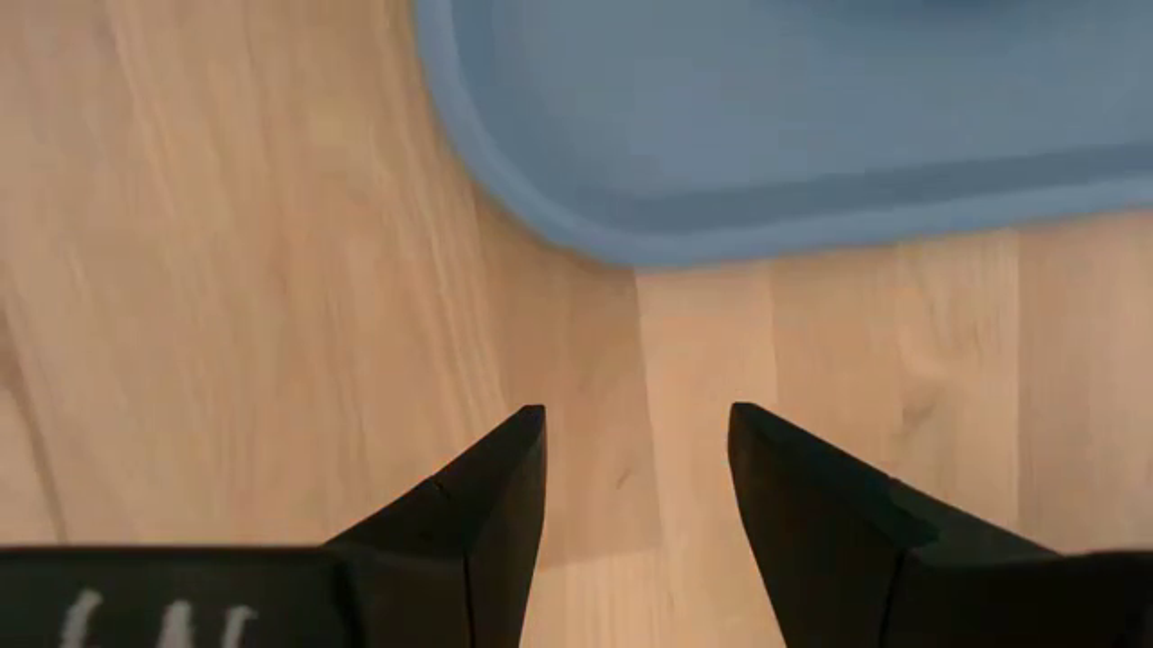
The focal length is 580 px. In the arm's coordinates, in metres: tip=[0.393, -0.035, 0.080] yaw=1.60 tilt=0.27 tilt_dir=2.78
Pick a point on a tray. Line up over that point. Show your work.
Tray: pixel (690, 132)
Where the gripper would land: (585, 355)
Offset right in the picture: about 0.032 m
Offset up in the picture: about 0.071 m
Picture right, in the arm's axes = (cos(yaw), sin(yaw)) = (cos(1.60), sin(1.60)) = (-0.029, 1.000)
Picture up, in the arm's axes = (-sin(yaw), cos(yaw)) = (-1.000, -0.029)
Move = offset right * picture right + offset up * picture up = 0.032 * (-0.029, 1.000) + 0.071 * (-1.000, -0.029) = (-0.072, 0.030) m
Target = tip + move = (0.393, -0.035) + (-0.072, 0.030) = (0.321, -0.005) m
Distance to move = sqrt((-0.072)^2 + 0.030^2) = 0.078 m
Lined up before moving (within 0.02 m)? 0.078 >= 0.02, so no
